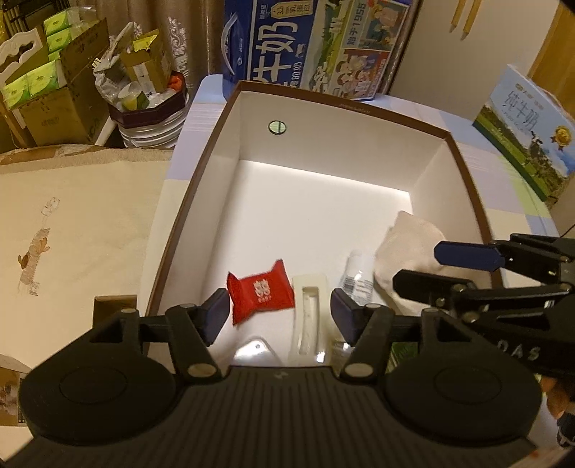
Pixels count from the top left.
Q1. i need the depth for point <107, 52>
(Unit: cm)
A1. 60.2 cm

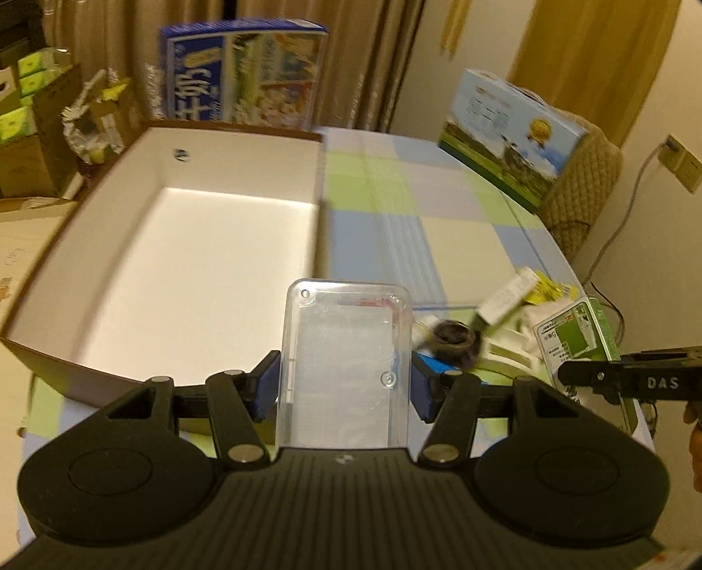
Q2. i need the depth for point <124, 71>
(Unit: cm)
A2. 107.0 cm

